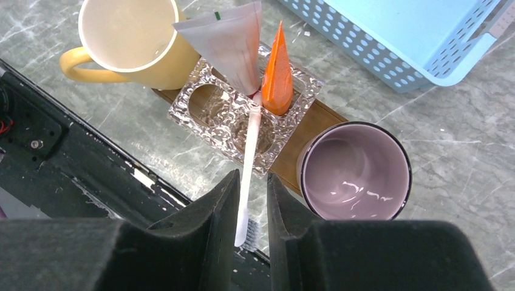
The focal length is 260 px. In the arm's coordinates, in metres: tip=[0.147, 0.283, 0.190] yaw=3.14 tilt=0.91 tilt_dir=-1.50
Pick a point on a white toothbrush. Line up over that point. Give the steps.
White toothbrush: pixel (254, 114)
Going straight down, the gripper lands at: (271, 164)
Offset right in the image ≈ -0.007 m
Offset up in the image ≈ 0.046 m
Image right, in the arm's axes = (cos(yaw), sin(yaw)) = (cos(3.14), sin(3.14)) = (-1.000, 0.002)
Image up, in the arm's axes = (-sin(yaw), cos(yaw)) = (-0.002, -1.000)
Move = offset right × image right + offset up × image up = -0.007 × (-1.000, 0.002) + 0.046 × (-0.002, -1.000) = (0.007, -0.046) m
Target = tip + move = (0.147, 0.283) + (0.007, -0.046) = (0.154, 0.237) m
Distance to move = √(0.007² + (-0.046)²) = 0.047 m
Lined up before the move (within 0.02 m)? 0.047 ≥ 0.02, so no
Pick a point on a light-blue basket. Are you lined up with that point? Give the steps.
Light-blue basket: pixel (406, 36)
Going straight down, the gripper lands at: (271, 164)
Offset right in the image ≈ 0.165 m
Offset up in the image ≈ 0.155 m
Image right, in the arm's axes = (cos(yaw), sin(yaw)) = (cos(3.14), sin(3.14)) = (-1.000, 0.002)
Image up, in the arm's axes = (-sin(yaw), cos(yaw)) = (-0.002, -1.000)
Move = offset right × image right + offset up × image up = 0.165 × (-1.000, 0.002) + 0.155 × (-0.002, -1.000) = (-0.165, -0.155) m
Target = tip + move = (0.147, 0.283) + (-0.165, -0.155) = (-0.018, 0.128) m
Distance to move = √((-0.165)² + (-0.155)²) = 0.226 m
Lined up (within 0.02 m)? 0.226 ≥ 0.02, so no
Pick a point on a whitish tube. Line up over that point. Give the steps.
Whitish tube: pixel (220, 33)
Going straight down, the gripper lands at: (271, 164)
Offset right in the image ≈ -0.018 m
Offset up in the image ≈ 0.084 m
Image right, in the arm's axes = (cos(yaw), sin(yaw)) = (cos(3.14), sin(3.14)) = (-1.000, 0.002)
Image up, in the arm's axes = (-sin(yaw), cos(yaw)) = (-0.002, -1.000)
Move = offset right × image right + offset up × image up = -0.018 × (-1.000, 0.002) + 0.084 × (-0.002, -1.000) = (0.018, -0.084) m
Target = tip + move = (0.147, 0.283) + (0.018, -0.084) = (0.165, 0.199) m
Distance to move = √(0.018² + (-0.084)²) = 0.086 m
Lined up before the move (within 0.02 m)? 0.086 ≥ 0.02, so no
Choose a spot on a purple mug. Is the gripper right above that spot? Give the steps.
Purple mug: pixel (353, 162)
Going straight down, the gripper lands at: (271, 164)
Offset right in the image ≈ 0.093 m
Offset up in the image ≈ 0.004 m
Image right, in the arm's axes = (cos(yaw), sin(yaw)) = (cos(3.14), sin(3.14)) = (-1.000, 0.002)
Image up, in the arm's axes = (-sin(yaw), cos(yaw)) = (-0.002, -1.000)
Move = offset right × image right + offset up × image up = 0.093 × (-1.000, 0.002) + 0.004 × (-0.002, -1.000) = (-0.093, -0.004) m
Target = tip + move = (0.147, 0.283) + (-0.093, -0.004) = (0.054, 0.279) m
Distance to move = √((-0.093)² + (-0.004)²) = 0.093 m
Lined up (within 0.02 m)? 0.093 ≥ 0.02, so no
